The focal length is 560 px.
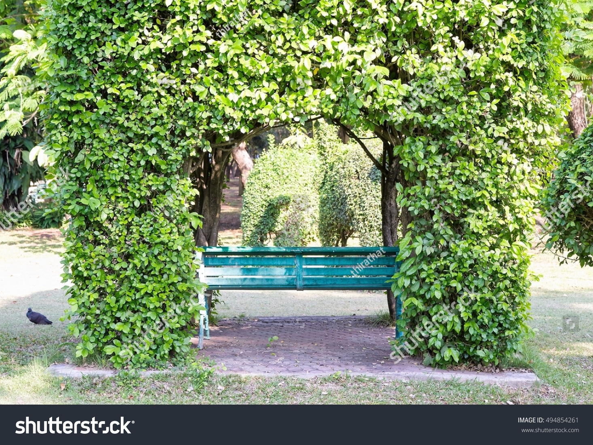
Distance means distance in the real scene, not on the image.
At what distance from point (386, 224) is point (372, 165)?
401 centimetres

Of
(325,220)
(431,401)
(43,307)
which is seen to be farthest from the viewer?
(325,220)

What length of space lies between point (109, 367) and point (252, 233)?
9022mm

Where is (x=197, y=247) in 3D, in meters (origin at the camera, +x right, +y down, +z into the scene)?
(-0.99, 0.25, 5.60)

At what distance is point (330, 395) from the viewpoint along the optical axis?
15.7 feet

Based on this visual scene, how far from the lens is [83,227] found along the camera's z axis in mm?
5228

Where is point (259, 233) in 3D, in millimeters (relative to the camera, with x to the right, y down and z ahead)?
(-943, 265, 14227)

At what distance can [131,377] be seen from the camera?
198 inches

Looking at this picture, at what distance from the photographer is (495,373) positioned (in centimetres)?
533

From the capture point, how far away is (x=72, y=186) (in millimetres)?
5142

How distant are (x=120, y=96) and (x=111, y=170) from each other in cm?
68

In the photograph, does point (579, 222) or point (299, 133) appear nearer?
point (579, 222)

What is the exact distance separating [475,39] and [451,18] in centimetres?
31

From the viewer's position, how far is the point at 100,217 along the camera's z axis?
5134 millimetres

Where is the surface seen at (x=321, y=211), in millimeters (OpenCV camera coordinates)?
(567, -245, 12656)

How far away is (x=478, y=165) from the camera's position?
5.24 metres

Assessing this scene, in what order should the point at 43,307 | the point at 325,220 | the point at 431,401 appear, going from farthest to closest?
the point at 325,220 → the point at 43,307 → the point at 431,401

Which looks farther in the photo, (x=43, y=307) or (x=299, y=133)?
(x=299, y=133)

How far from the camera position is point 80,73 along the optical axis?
16.5 ft

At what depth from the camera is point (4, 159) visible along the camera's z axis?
17022 millimetres

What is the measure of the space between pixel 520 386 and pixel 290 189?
32.0ft

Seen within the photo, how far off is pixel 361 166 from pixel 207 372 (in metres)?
7.13

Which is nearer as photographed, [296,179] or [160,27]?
[160,27]
